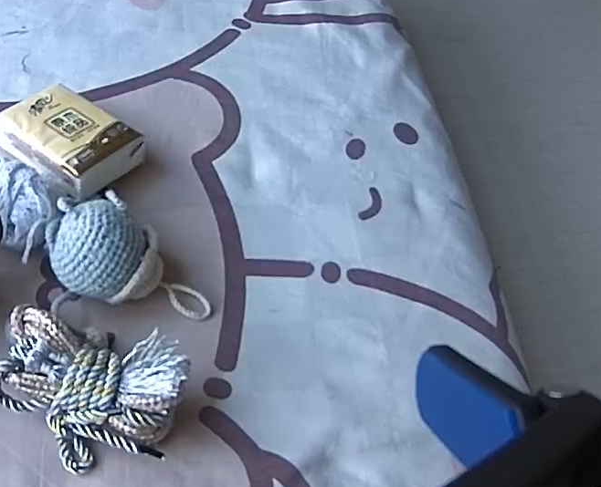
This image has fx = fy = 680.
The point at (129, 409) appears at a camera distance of 12 in.
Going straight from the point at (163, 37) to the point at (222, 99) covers 3 in.
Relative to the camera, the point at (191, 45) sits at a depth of 18 in.
